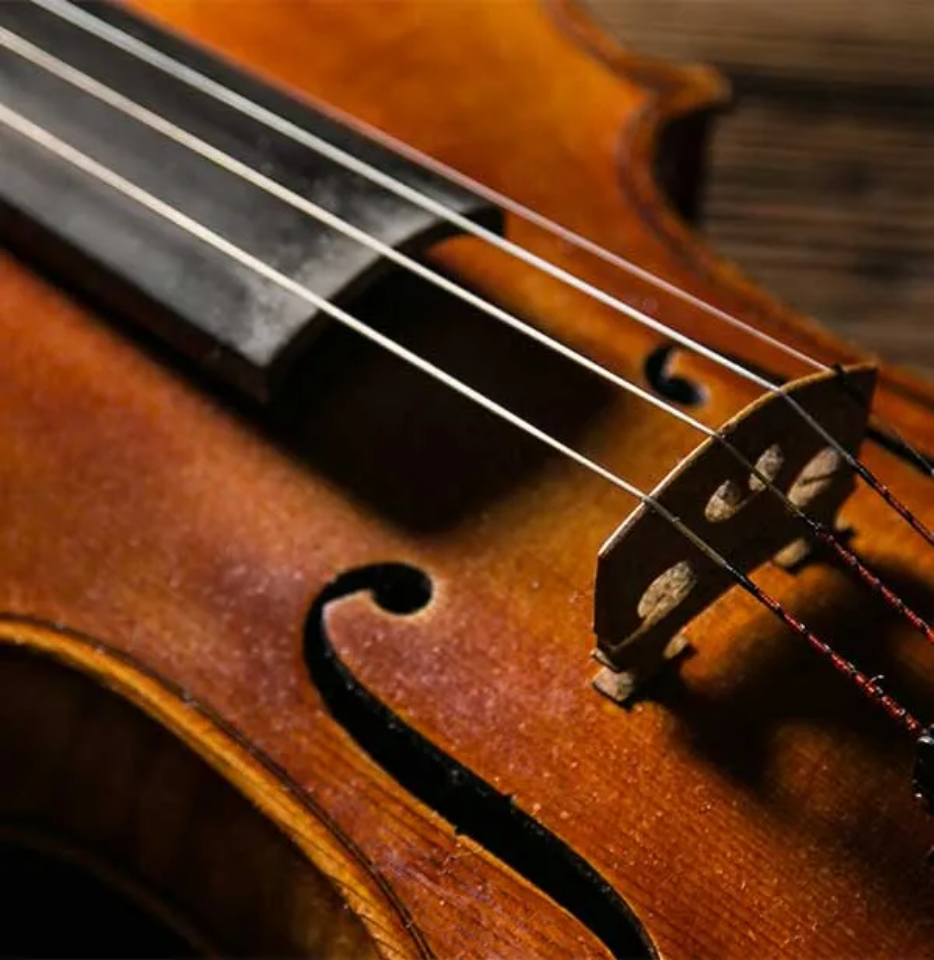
length estimate for the violin bridge = 43 millimeters.
